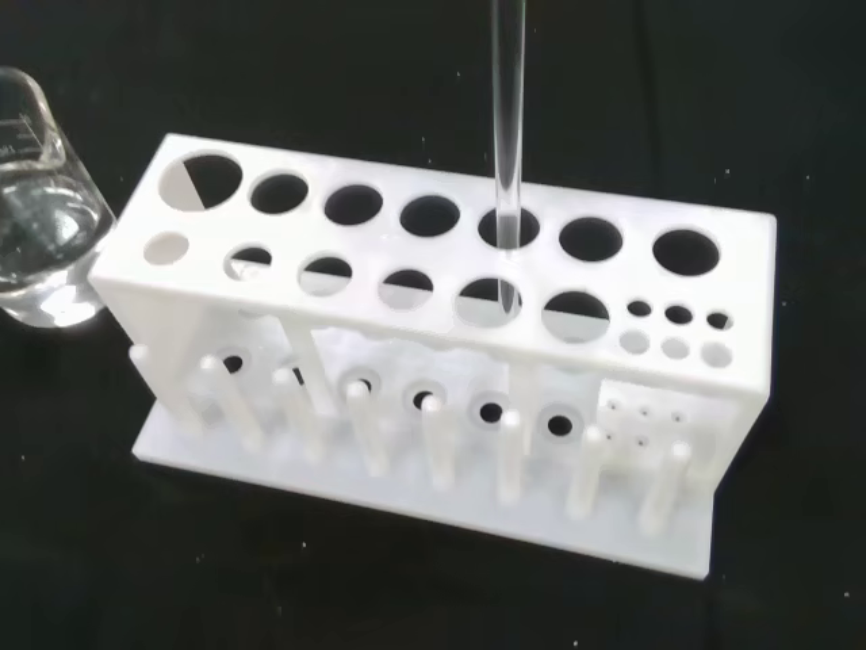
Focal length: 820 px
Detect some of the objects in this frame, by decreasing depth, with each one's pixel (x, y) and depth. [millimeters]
1. glass beaker: [54, 220], 340 mm
2. white test tube rack: [567, 434], 333 mm

